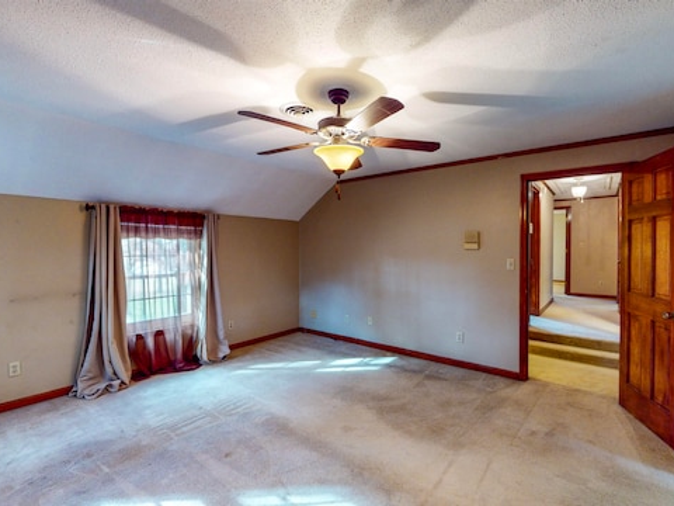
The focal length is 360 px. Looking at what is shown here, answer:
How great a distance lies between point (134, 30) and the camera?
1.62 m

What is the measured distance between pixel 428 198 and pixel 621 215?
1847 mm

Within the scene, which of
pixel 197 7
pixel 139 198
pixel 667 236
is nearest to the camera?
pixel 197 7

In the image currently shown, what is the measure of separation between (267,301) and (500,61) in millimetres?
4316

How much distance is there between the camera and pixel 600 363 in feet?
12.9

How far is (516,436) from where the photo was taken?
261cm

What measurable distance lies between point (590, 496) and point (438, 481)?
815mm

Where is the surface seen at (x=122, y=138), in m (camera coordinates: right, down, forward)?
(-1.80, -0.96, 3.09)

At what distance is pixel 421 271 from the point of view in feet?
14.4

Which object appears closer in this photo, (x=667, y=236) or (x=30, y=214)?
(x=667, y=236)

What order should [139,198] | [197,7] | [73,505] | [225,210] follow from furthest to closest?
[225,210], [139,198], [73,505], [197,7]

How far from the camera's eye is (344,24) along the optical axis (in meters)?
1.56

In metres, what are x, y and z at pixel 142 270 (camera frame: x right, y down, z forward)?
(-2.11, 0.19, 3.99)

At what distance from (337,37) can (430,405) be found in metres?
2.86

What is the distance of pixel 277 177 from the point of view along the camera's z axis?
4556 mm

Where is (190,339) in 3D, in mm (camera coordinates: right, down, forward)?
(-1763, 1042, 4412)

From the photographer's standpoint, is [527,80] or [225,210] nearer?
[527,80]

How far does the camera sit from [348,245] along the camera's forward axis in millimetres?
5130

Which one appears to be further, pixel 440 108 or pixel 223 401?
pixel 223 401

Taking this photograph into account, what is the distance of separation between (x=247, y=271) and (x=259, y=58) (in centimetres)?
359

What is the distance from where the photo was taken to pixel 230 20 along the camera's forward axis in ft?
5.08

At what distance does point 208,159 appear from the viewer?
148 inches

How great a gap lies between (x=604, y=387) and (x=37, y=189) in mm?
5463
